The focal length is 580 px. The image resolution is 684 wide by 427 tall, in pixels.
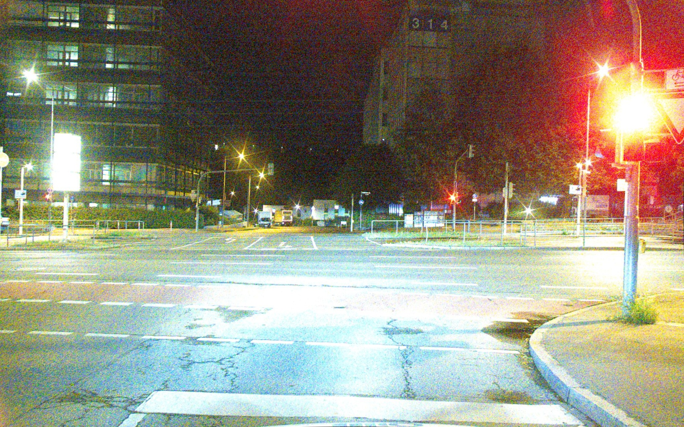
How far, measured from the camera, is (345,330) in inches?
309

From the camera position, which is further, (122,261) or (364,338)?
(122,261)

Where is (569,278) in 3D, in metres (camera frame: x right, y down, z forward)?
(5.65, 1.66, 14.61)

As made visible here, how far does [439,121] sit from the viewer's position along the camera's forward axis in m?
53.3

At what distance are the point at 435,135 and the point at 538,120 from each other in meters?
9.26

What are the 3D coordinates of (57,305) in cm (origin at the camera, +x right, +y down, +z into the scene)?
(-459, 144, 909)

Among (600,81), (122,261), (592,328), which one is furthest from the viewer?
(600,81)

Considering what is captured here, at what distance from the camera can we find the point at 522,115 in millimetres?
52567

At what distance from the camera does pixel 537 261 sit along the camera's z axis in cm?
1875

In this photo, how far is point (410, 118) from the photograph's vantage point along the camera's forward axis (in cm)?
5290

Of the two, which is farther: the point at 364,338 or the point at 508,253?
the point at 508,253

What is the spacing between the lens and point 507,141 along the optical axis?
52.0 meters

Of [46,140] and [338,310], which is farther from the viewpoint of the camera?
[46,140]

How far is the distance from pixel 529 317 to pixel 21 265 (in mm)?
14498

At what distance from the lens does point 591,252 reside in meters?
21.4

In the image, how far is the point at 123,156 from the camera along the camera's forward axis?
58.2 metres

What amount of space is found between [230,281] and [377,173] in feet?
151

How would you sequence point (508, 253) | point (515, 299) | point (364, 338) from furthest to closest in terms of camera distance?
point (508, 253), point (515, 299), point (364, 338)

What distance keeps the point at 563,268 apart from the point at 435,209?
46.7m

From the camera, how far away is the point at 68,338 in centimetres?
684

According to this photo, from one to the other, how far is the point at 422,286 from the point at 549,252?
10.7 m

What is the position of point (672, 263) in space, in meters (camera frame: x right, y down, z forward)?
(10.23, 1.61, 18.13)

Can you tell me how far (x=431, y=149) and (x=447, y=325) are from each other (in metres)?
44.8
